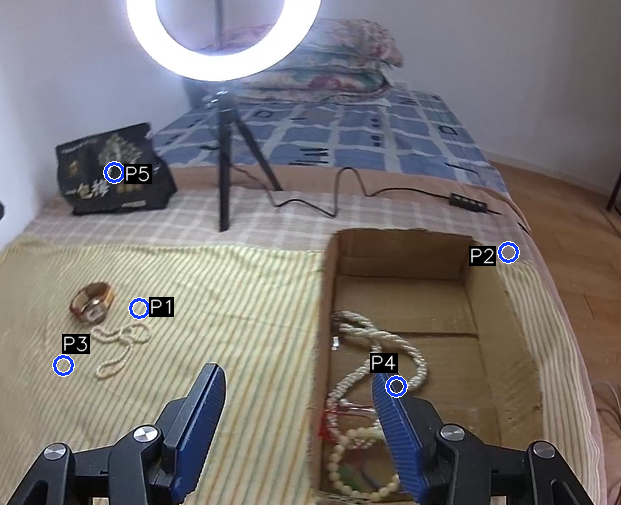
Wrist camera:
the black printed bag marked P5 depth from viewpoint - 19.0 inches
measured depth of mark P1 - 13.4 inches
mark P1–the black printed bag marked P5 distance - 11.3 inches
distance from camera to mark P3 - 10.8 inches
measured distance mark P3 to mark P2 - 23.4 inches
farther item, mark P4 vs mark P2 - mark P2
